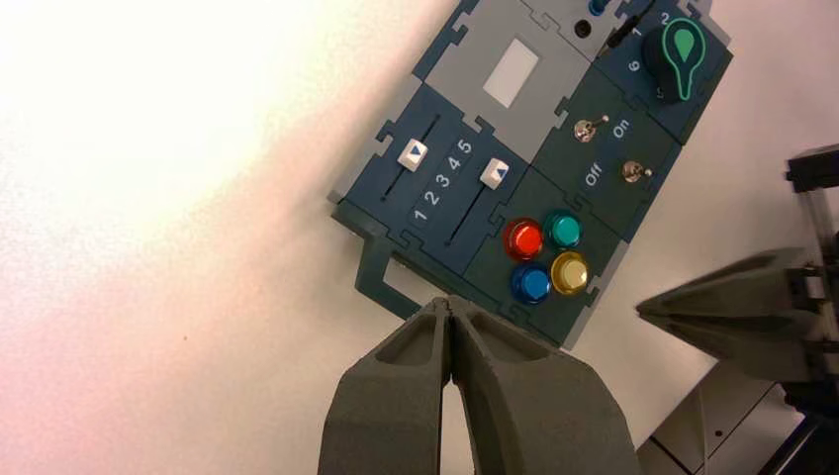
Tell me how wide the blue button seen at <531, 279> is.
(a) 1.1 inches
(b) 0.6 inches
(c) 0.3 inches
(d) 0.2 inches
a
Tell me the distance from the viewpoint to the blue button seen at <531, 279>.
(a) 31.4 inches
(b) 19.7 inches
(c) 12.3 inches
c
